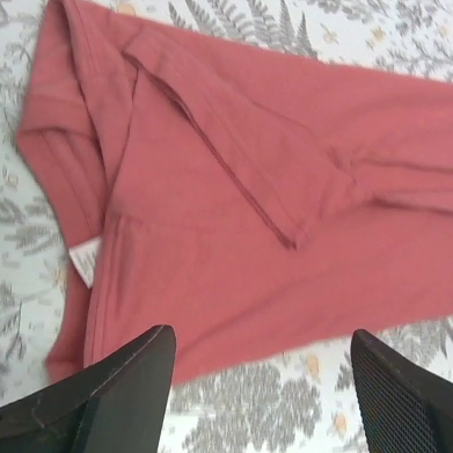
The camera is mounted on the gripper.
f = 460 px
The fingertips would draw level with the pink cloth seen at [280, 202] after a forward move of 197 mm.
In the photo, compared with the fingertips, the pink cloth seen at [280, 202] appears higher.
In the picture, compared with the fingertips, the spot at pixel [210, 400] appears lower.
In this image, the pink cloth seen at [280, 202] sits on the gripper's right.
